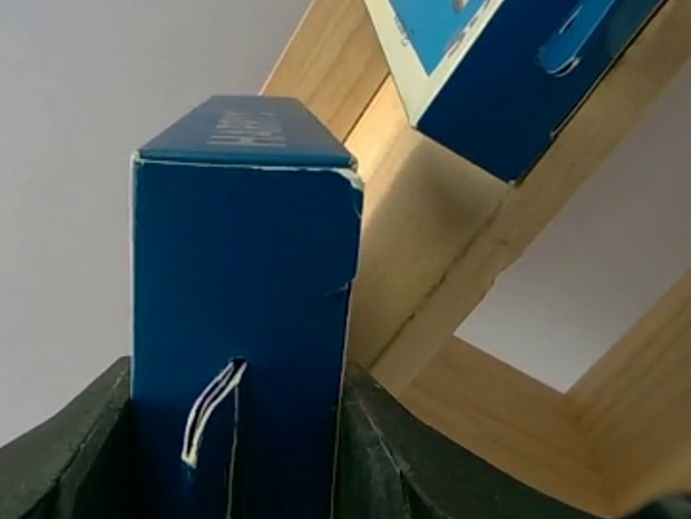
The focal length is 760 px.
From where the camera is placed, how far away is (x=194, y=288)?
11.2cm

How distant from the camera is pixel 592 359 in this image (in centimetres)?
55.0

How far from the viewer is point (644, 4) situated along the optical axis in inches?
7.34

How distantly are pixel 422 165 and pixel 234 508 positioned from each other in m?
0.188

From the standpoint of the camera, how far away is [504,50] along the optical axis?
19.9cm

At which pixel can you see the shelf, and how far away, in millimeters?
(423, 265), 247 millimeters

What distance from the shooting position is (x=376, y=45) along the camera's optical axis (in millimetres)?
384

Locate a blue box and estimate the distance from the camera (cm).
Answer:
(245,274), 11.2 cm

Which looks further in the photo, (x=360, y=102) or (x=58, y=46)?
(x=58, y=46)

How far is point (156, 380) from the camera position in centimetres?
11.5

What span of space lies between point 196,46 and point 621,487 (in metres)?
0.345

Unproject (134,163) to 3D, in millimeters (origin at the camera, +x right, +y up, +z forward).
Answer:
(-30, 14, 106)

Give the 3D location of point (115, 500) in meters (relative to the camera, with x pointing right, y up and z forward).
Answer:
(-0.033, -0.035, 0.105)

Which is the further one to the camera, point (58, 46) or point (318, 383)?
point (58, 46)

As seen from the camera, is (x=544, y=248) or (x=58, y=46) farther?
(x=544, y=248)

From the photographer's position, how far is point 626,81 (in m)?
0.203

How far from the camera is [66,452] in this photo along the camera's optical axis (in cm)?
9.0

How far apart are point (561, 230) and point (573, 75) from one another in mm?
327

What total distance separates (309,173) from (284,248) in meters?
0.012
